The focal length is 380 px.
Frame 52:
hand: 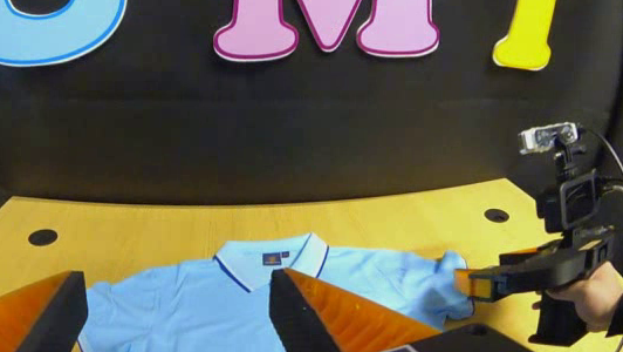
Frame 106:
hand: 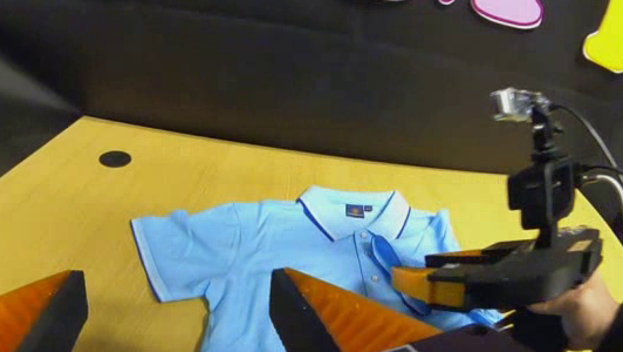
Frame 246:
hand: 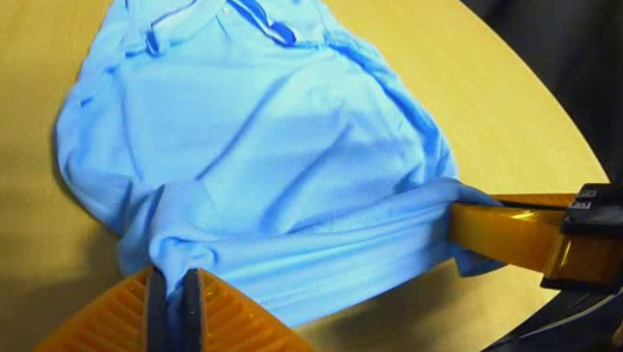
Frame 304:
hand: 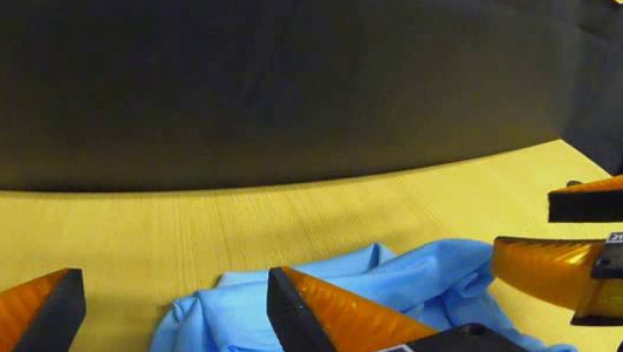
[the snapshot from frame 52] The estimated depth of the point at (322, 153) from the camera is 0.621 meters.
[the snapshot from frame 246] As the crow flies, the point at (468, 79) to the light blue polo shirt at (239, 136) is 0.371 meters.
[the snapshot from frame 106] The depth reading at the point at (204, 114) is 0.591 meters.
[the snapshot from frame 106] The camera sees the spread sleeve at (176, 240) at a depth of 0.421 meters.
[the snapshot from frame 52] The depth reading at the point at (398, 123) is 0.618 meters.
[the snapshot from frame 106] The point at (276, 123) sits 0.609 meters from the camera.
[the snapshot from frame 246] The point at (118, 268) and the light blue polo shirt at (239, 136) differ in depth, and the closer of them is the point at (118, 268).
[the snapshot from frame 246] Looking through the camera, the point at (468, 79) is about 0.484 meters away.
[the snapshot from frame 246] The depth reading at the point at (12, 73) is 0.219 meters.
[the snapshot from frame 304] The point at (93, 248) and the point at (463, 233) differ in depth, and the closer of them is the point at (93, 248).
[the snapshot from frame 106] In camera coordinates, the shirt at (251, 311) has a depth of 0.356 meters.
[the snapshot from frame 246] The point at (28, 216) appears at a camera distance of 0.177 meters.
